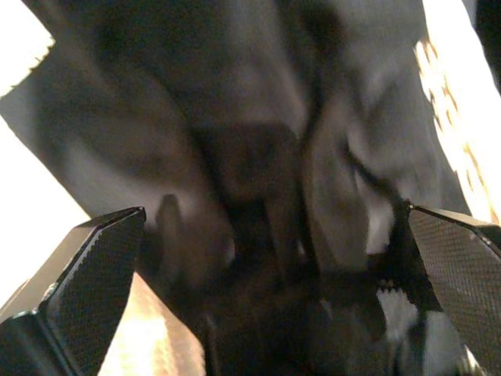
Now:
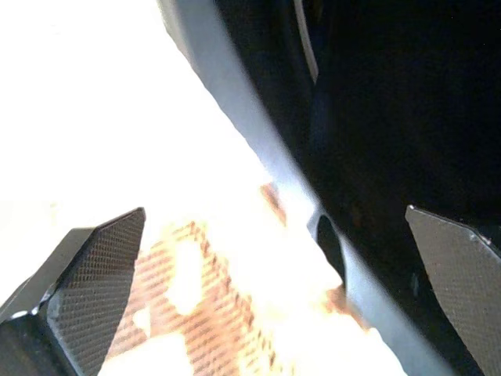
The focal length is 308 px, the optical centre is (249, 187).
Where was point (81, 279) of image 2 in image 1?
on the gripper
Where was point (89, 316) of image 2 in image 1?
on the gripper
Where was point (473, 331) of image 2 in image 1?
on the gripper
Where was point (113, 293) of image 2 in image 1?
on the gripper
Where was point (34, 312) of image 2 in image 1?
on the gripper
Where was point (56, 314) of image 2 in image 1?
on the gripper
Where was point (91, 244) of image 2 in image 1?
on the gripper
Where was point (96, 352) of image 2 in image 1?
on the gripper
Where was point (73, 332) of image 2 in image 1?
on the gripper
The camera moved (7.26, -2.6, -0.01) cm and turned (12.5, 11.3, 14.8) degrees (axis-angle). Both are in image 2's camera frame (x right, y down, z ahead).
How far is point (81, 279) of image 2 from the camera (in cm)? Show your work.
Match in image 1: it moves with the camera, so can't triangulate
Estimated depth ≈ 5.0 cm
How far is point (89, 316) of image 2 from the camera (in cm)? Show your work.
Match in image 1: it moves with the camera, so can't triangulate
Estimated depth ≈ 5.2 cm
